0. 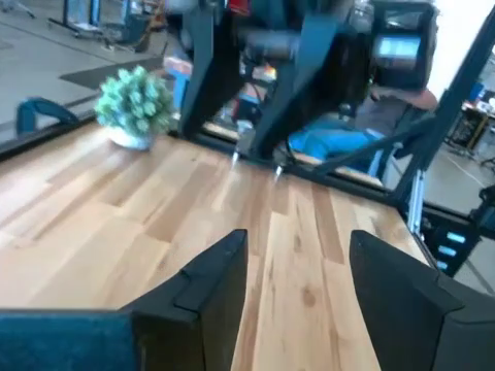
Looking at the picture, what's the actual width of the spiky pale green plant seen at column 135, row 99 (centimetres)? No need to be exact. roughly 13 cm
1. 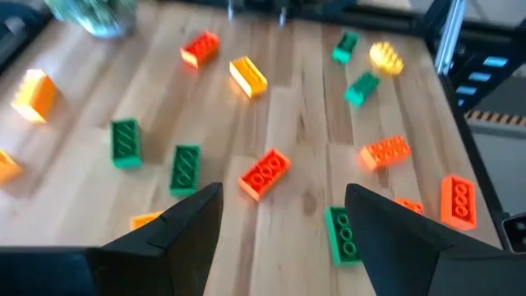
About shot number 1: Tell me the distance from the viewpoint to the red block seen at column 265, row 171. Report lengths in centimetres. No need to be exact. 35 cm or so.
